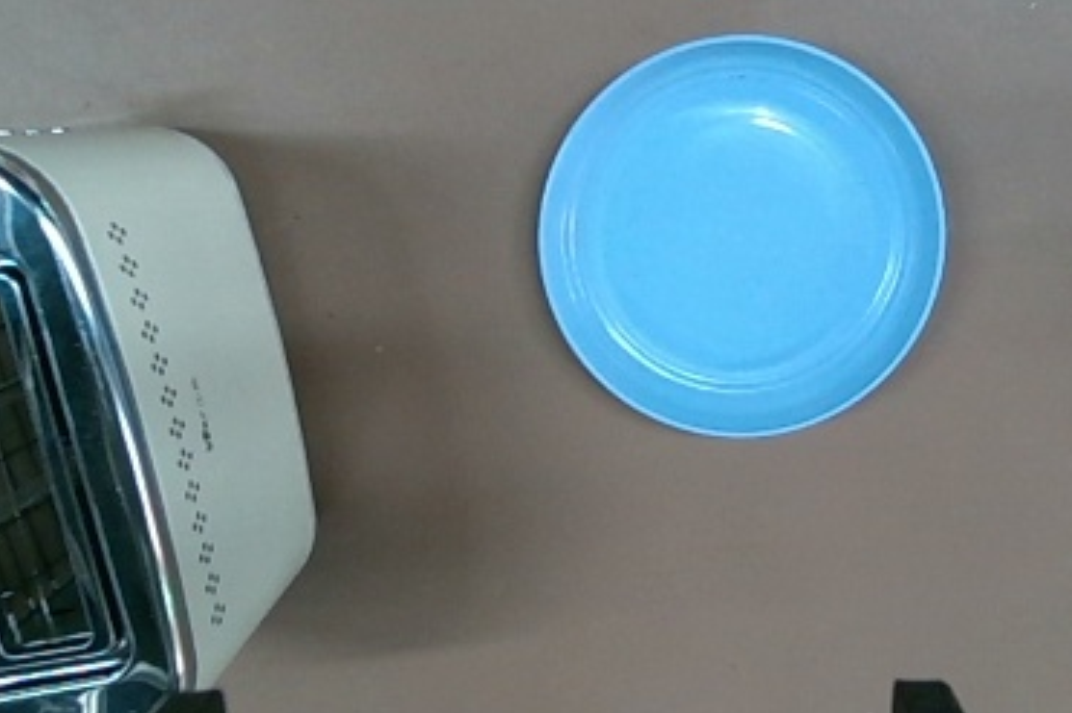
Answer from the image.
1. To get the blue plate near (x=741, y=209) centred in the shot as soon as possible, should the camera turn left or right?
right
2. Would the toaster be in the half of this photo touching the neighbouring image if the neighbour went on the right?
no
